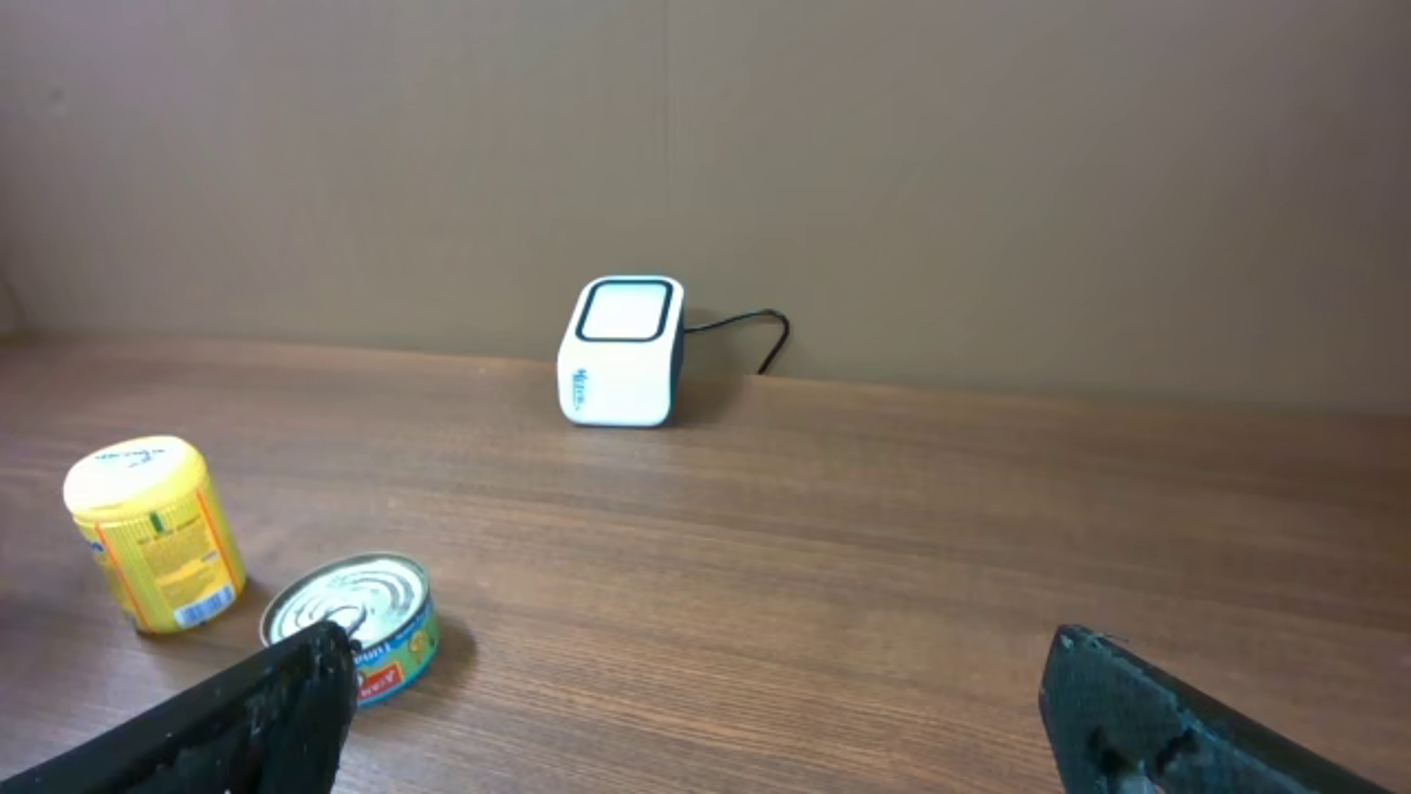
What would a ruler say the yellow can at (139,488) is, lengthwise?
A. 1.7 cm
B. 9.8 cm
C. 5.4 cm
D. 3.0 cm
B
